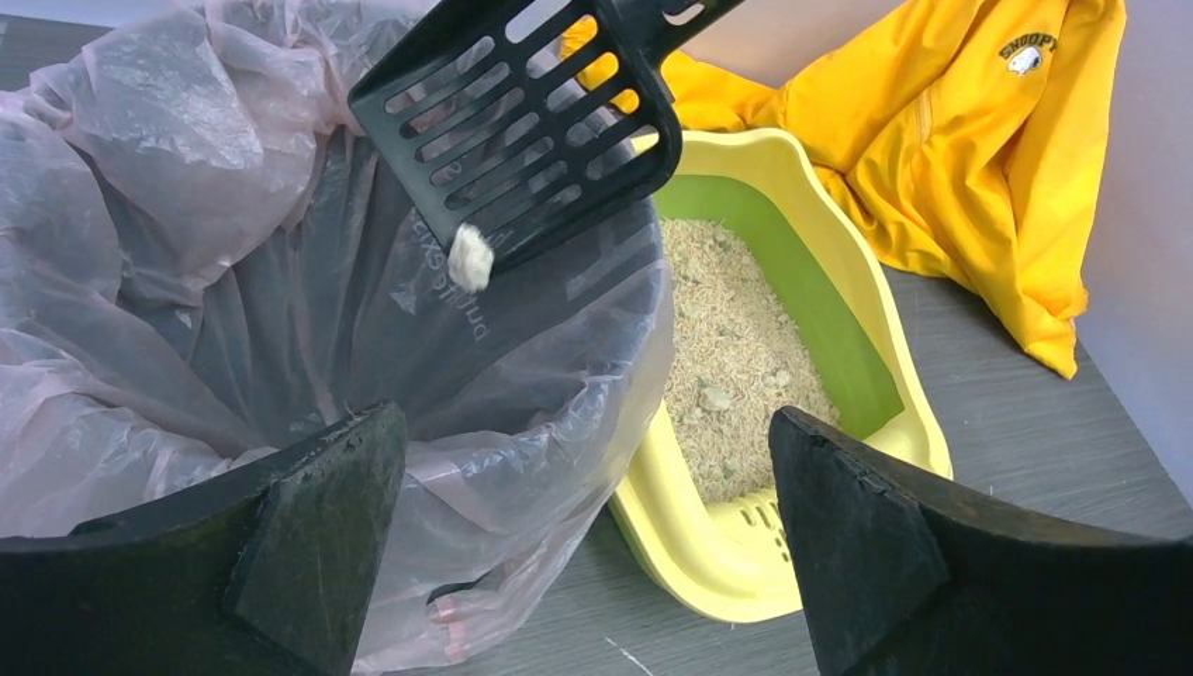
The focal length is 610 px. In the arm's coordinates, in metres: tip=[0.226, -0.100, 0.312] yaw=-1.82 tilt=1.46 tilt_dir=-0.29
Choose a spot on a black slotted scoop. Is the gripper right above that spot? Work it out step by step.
Black slotted scoop: pixel (470, 127)
Going straight down, the gripper lands at: (539, 485)
Error right in the image ~ -0.039 m
Error up in the image ~ 0.140 m
Image right, in the arm's axes = (cos(yaw), sin(yaw)) = (cos(-1.82), sin(-1.82)) = (-0.247, -0.969)
Image up, in the arm's axes = (-sin(yaw), cos(yaw)) = (0.969, -0.247)
Move = error right * image right + error up * image up = -0.039 * (-0.247, -0.969) + 0.140 * (0.969, -0.247) = (0.145, 0.003) m
Target = tip + move = (0.226, -0.100) + (0.145, 0.003) = (0.371, -0.097) m
Distance to move = sqrt(0.145**2 + 0.003**2) = 0.145 m
Lined up (within 0.02 m)? 0.145 >= 0.02, so no
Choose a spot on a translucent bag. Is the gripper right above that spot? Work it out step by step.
Translucent bag: pixel (234, 303)
Going straight down, the gripper lands at: (539, 485)
Error right in the image ~ -0.136 m
Error up in the image ~ 0.111 m
Image right, in the arm's axes = (cos(yaw), sin(yaw)) = (cos(-1.82), sin(-1.82)) = (-0.247, -0.969)
Image up, in the arm's axes = (-sin(yaw), cos(yaw)) = (0.969, -0.247)
Move = error right * image right + error up * image up = -0.136 * (-0.247, -0.969) + 0.111 * (0.969, -0.247) = (0.141, 0.104) m
Target = tip + move = (0.226, -0.100) + (0.141, 0.104) = (0.367, 0.004) m
Distance to move = sqrt(0.141**2 + 0.104**2) = 0.175 m
Lined up (within 0.02 m)? 0.175 >= 0.02, so no
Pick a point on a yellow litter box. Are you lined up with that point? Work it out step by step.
Yellow litter box: pixel (709, 548)
Going straight down, the gripper lands at: (539, 485)
Error right in the image ~ 0.134 m
Error up in the image ~ 0.026 m, after correcting for the viewing angle (in raw pixels, the point is below the landing spot)
Image right, in the arm's axes = (cos(yaw), sin(yaw)) = (cos(-1.82), sin(-1.82)) = (-0.247, -0.969)
Image up, in the arm's axes = (-sin(yaw), cos(yaw)) = (0.969, -0.247)
Move = error right * image right + error up * image up = 0.134 * (-0.247, -0.969) + 0.026 * (0.969, -0.247) = (-0.008, -0.136) m
Target = tip + move = (0.226, -0.100) + (-0.008, -0.136) = (0.218, -0.236) m
Distance to move = sqrt((-0.008)**2 + (-0.136)**2) = 0.136 m
Lined up (within 0.02 m)? 0.136 >= 0.02, so no
